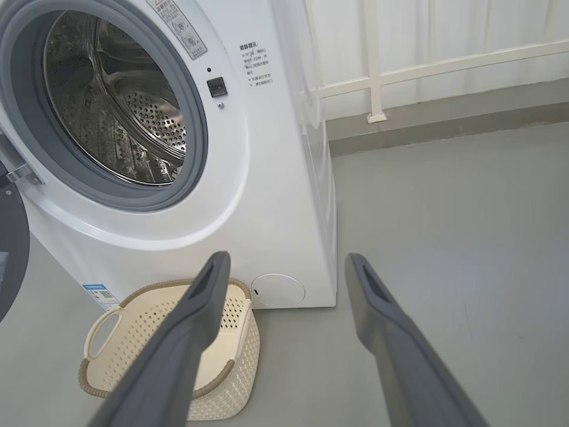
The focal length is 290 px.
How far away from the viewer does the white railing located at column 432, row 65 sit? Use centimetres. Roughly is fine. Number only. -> 99
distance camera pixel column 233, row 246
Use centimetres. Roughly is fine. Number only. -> 50
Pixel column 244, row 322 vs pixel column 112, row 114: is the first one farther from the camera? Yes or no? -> no
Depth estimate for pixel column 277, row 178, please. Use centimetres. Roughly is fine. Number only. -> 41
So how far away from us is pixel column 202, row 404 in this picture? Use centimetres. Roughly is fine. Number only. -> 38
